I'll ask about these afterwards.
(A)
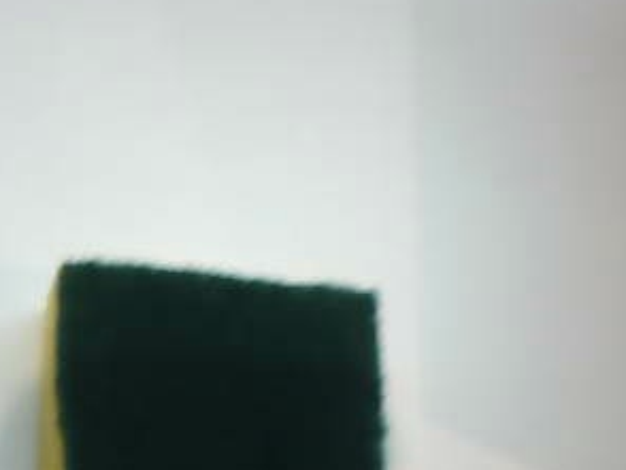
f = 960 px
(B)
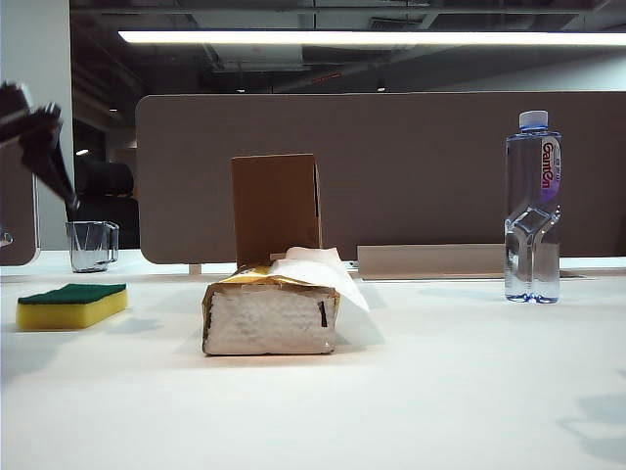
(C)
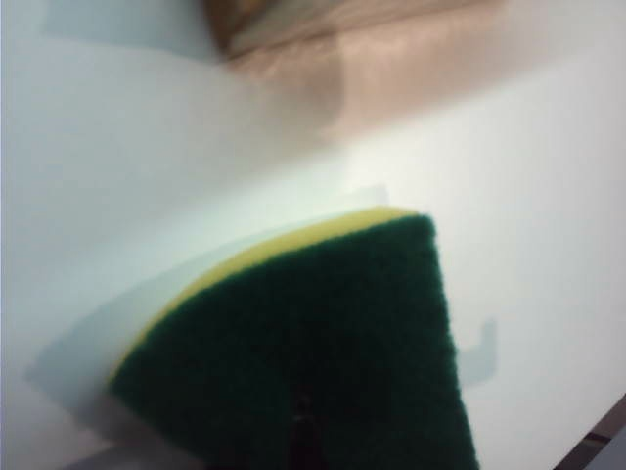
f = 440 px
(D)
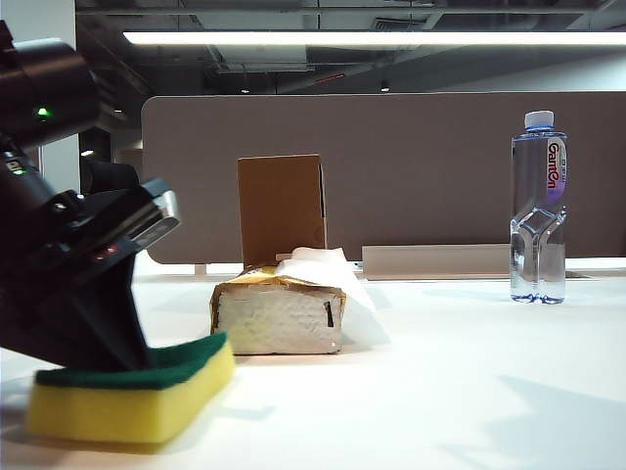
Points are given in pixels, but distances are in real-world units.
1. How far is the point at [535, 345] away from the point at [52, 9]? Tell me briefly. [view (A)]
approx 0.153 metres
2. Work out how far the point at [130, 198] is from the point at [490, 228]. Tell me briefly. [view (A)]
About 0.101 metres apart.
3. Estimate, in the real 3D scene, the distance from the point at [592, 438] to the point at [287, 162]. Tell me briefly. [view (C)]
Roughly 0.173 metres.
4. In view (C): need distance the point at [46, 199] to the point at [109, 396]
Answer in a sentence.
I'd say 0.040 metres.
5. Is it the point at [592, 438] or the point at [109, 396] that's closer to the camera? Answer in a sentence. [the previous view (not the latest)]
That's the point at [109, 396].
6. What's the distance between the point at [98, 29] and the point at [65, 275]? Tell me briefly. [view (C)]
Approximately 0.047 metres.
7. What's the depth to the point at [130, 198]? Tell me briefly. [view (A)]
0.237 metres or so.
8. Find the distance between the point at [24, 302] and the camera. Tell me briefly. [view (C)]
Estimated at 0.082 metres.
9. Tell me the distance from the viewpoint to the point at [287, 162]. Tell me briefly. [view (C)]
Maybe 0.105 metres.
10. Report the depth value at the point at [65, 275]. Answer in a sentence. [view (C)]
It's 0.085 metres away.
